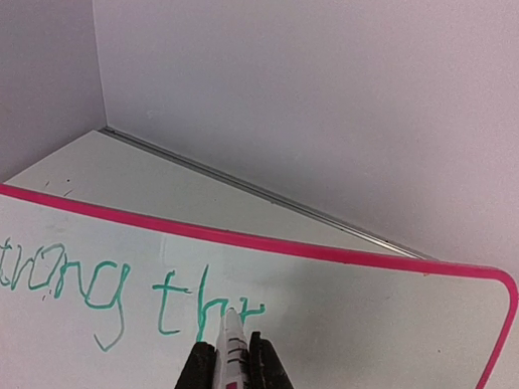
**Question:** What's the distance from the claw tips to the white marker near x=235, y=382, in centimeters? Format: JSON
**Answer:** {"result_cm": 2.5}

